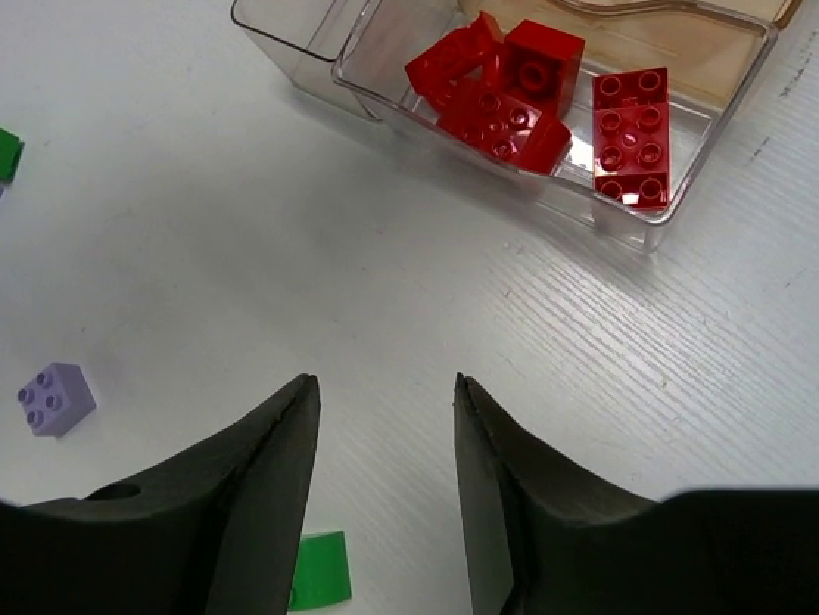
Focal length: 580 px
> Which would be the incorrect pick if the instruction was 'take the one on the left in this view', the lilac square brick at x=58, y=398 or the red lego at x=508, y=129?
The red lego.
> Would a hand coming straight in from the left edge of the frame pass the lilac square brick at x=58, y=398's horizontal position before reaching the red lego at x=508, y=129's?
Yes.
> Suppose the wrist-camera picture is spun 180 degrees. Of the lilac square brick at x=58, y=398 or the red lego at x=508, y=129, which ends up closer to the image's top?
The lilac square brick.
